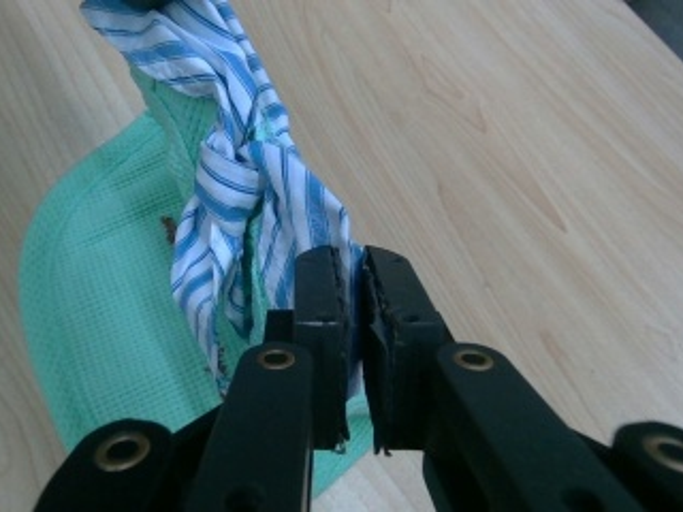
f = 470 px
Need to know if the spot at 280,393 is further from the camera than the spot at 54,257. No.
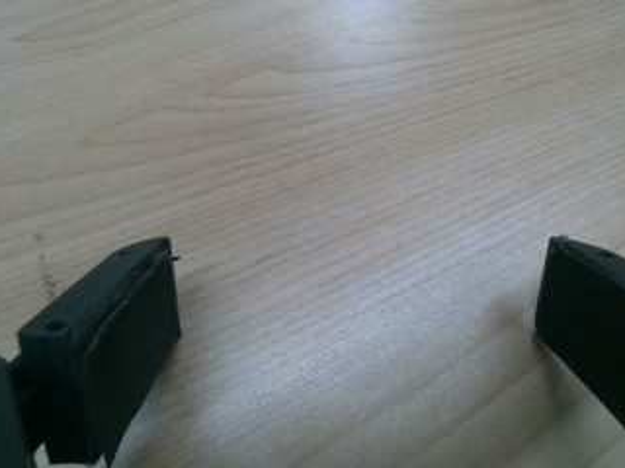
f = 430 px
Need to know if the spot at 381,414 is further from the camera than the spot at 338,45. No.
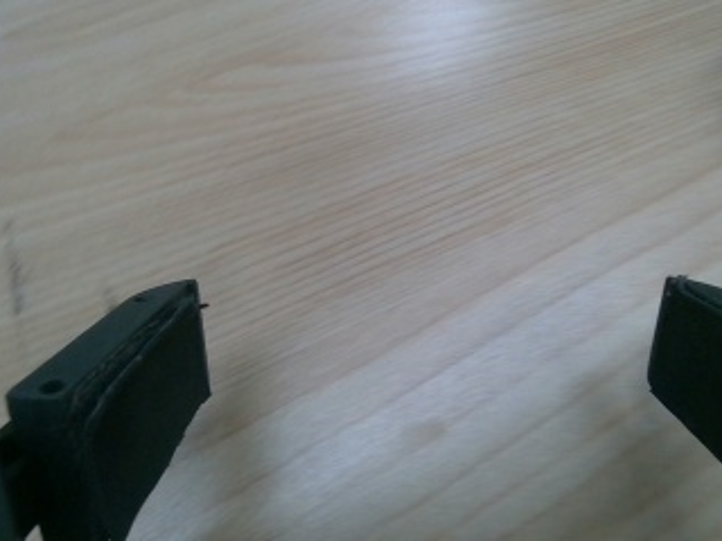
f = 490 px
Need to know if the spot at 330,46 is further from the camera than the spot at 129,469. Yes.
